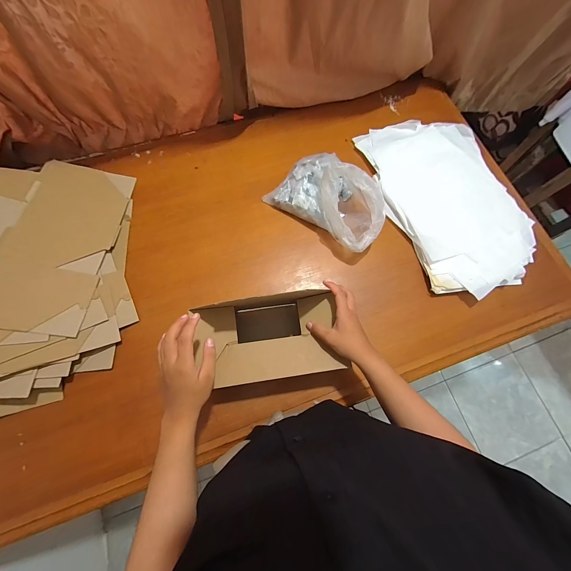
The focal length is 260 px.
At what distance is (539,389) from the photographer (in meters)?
1.288

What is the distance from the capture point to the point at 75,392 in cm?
51.7

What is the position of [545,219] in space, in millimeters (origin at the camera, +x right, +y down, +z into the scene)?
(1399, -353, 1408)

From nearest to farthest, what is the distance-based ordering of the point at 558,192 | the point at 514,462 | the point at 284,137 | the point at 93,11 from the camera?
the point at 93,11 < the point at 284,137 < the point at 514,462 < the point at 558,192

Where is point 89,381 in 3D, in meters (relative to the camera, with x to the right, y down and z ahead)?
(-0.392, 0.192, 0.520)

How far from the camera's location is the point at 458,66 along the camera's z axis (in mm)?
753

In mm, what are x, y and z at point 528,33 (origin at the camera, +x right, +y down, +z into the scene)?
(662, -687, 713)

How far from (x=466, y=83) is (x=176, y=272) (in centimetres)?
106.2

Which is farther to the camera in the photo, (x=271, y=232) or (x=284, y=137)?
(x=284, y=137)

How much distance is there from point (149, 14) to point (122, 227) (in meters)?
0.401

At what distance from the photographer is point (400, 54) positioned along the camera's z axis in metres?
0.655

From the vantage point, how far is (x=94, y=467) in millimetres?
489

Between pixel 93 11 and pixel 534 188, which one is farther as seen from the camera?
pixel 534 188

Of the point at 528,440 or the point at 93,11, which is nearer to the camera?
the point at 93,11

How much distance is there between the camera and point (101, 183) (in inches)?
25.16

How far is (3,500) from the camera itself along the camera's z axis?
46.4 cm

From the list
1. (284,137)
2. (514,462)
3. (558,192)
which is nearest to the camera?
(284,137)

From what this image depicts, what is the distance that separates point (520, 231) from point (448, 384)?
0.938 metres

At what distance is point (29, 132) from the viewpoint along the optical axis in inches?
27.99

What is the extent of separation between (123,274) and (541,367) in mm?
1846

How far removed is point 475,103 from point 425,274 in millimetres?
741

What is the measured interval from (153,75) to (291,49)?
324 mm

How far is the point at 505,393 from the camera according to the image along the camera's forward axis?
129.3cm
